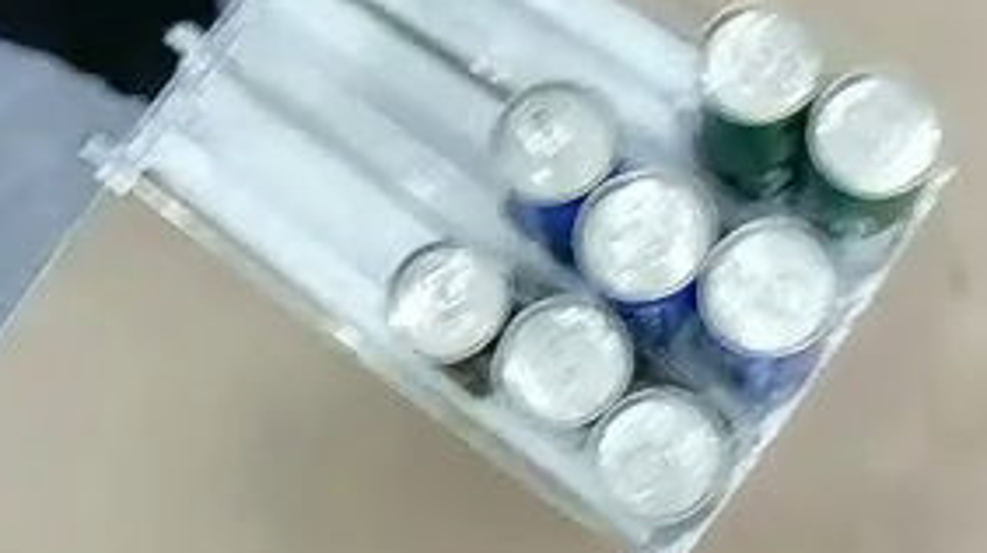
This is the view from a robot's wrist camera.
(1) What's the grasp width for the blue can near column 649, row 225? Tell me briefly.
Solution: Probably around 5.0 cm.
